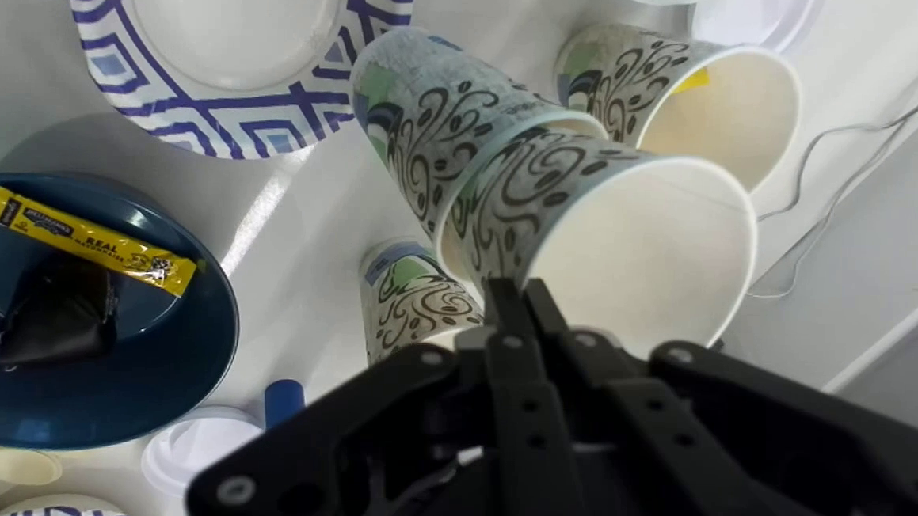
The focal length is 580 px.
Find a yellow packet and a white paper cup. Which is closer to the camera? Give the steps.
Yellow packet: pixel (53, 227), depth ≈ 32.1 cm
White paper cup: pixel (599, 217), depth ≈ 21.1 cm
Comparison: 21.1 < 32.1
Closer: white paper cup
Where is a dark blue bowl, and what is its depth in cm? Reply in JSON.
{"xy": [92, 403], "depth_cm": 35.0}
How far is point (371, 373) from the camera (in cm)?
11.4
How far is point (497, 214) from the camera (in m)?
0.178
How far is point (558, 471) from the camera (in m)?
0.080
